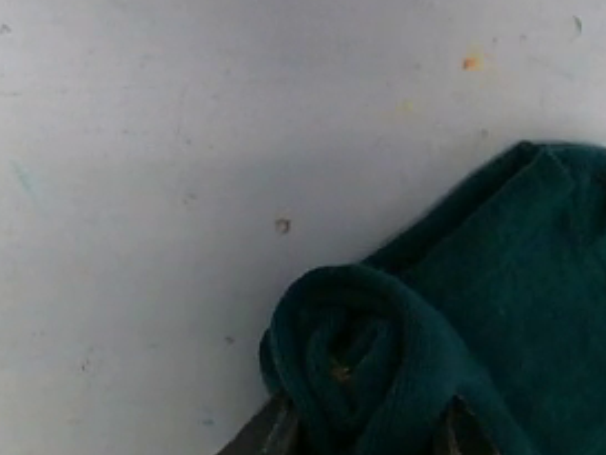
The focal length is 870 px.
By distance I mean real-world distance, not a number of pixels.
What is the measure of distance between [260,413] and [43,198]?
0.156ft

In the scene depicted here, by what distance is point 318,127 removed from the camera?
0.149 meters

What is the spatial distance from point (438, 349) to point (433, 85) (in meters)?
0.046

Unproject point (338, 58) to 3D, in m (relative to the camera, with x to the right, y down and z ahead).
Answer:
(0.006, -0.027, 0.146)

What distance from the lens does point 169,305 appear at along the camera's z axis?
6.01 inches

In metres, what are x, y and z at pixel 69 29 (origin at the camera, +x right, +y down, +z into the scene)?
(-0.033, -0.028, 0.133)

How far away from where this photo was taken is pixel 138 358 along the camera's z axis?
0.506ft

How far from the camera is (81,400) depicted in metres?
0.154

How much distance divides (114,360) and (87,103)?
0.146 feet

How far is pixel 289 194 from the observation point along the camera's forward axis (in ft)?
0.499

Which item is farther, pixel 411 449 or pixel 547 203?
pixel 547 203

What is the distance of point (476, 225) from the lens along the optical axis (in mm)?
159

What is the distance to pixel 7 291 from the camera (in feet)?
0.472

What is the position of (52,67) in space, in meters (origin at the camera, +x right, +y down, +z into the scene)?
(-0.036, -0.023, 0.134)

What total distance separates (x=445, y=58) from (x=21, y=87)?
68 millimetres

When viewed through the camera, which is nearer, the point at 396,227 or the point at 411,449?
the point at 411,449

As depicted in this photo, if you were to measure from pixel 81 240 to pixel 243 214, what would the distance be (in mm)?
26

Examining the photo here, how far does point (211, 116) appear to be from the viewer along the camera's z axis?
143 millimetres

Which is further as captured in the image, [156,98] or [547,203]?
[547,203]

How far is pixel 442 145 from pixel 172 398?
0.067 metres

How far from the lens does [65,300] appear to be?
147 millimetres
